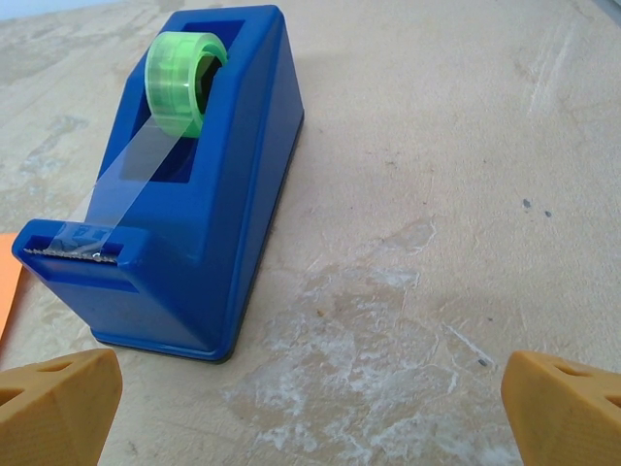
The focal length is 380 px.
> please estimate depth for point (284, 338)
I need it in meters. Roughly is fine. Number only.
0.15
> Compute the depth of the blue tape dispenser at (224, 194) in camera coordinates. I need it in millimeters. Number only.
140
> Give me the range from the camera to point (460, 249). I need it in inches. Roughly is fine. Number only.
7
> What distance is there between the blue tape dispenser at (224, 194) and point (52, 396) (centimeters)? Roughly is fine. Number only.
8
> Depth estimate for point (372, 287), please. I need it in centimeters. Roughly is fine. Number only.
16
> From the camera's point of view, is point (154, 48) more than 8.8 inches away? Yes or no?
No
